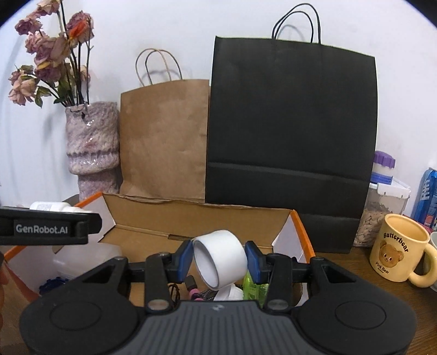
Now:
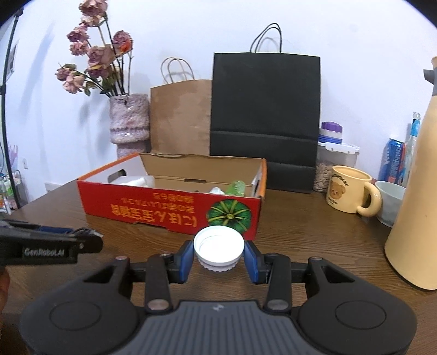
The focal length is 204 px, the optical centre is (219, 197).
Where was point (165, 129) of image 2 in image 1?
[140, 154]
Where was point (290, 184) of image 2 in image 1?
[325, 243]
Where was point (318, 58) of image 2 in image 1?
[372, 58]
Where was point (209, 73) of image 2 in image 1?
[206, 71]
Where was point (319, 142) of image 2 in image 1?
[370, 184]
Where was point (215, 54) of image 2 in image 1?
[217, 38]
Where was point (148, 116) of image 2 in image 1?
[117, 134]
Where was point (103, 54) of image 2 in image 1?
[53, 47]
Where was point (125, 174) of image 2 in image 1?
hidden
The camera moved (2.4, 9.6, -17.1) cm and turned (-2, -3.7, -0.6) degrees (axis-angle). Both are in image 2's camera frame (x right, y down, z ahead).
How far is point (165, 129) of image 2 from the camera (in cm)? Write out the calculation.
Match in image 1: (140, 154)
Lens distortion: too large to triangulate
Depth by eye ≈ 55.0 cm
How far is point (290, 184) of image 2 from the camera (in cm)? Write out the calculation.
Match in image 1: (325, 243)
Lens distortion: too large to triangulate
Depth by eye ≈ 45.5 cm
